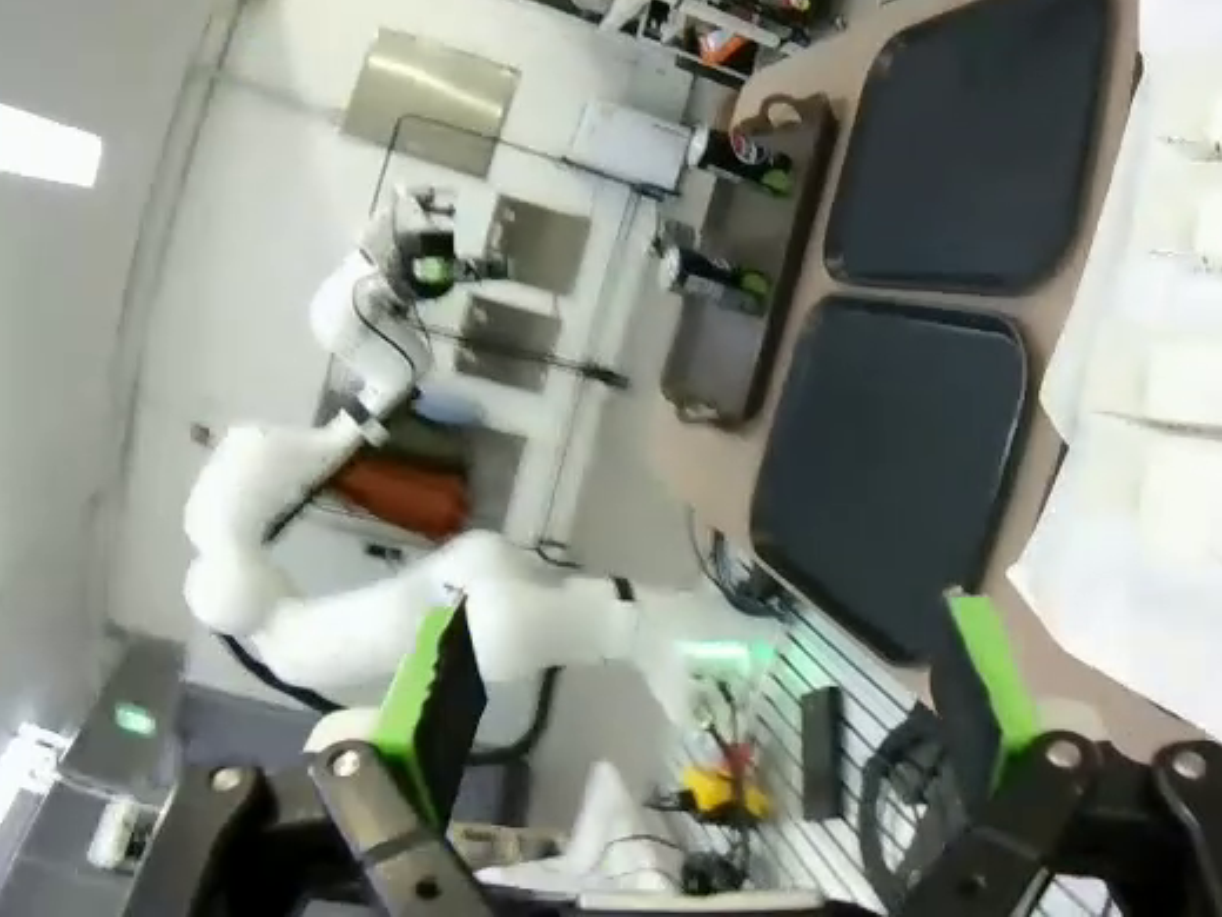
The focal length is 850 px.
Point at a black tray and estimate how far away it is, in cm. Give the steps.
Pixel: (896, 433)
Endpoints: (844, 626), (930, 306)
Apparent size = √((930 - 844)² + (626 - 306)²) = 331 px
Actual size ≈ 26.0 cm
Distance from the camera = focal length × actual size / apparent size = 850 × 26.0 / 331 = 66.8 cm
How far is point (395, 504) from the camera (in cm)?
362.2
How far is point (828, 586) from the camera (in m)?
0.68
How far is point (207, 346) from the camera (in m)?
3.24
